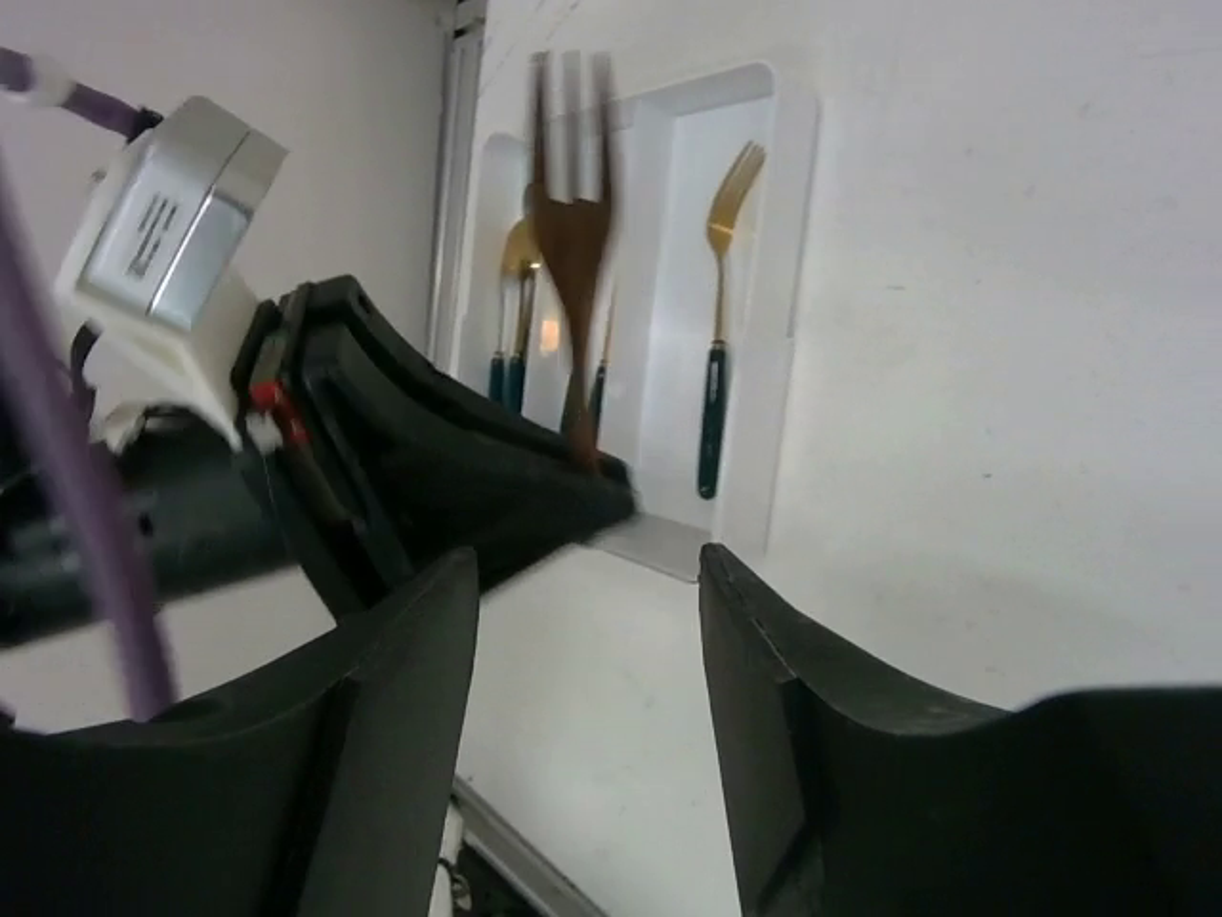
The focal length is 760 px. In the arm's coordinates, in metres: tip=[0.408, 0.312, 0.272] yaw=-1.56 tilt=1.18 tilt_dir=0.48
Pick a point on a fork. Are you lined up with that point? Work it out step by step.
Fork: pixel (728, 201)
Spot straight below the gripper: (1032, 543)
Gap right in the picture: about -0.137 m
Gap up in the picture: about 0.188 m
Picture right, in the arm's axes = (cos(yaw), sin(yaw)) = (cos(-1.56), sin(-1.56)) = (0.011, -1.000)
Picture up, in the arm's axes = (-sin(yaw), cos(yaw)) = (1.000, 0.011)
Move = gap right * picture right + gap up * picture up = -0.137 * (0.011, -1.000) + 0.188 * (1.000, 0.011) = (0.186, 0.139) m
Target = tip + move = (0.408, 0.312) + (0.186, 0.139) = (0.594, 0.451) m
Length of the move = sqrt(0.186^2 + 0.139^2) = 0.232 m
Lined up (within 0.02 m)? 0.232 >= 0.02, so no
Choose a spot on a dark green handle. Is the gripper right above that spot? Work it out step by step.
Dark green handle: pixel (718, 362)
Spot straight below the gripper: (1032, 543)
Gap right in the picture: about -0.152 m
Gap up in the picture: about 0.102 m
Picture right, in the arm's axes = (cos(yaw), sin(yaw)) = (cos(-1.56), sin(-1.56)) = (0.011, -1.000)
Picture up, in the arm's axes = (-sin(yaw), cos(yaw)) = (1.000, 0.011)
Move = gap right * picture right + gap up * picture up = -0.152 * (0.011, -1.000) + 0.102 * (1.000, 0.011) = (0.100, 0.153) m
Target = tip + move = (0.408, 0.312) + (0.100, 0.153) = (0.508, 0.465) m
Length of the move = sqrt(0.100^2 + 0.153^2) = 0.183 m
Lined up (within 0.02 m)? 0.183 >= 0.02, so no
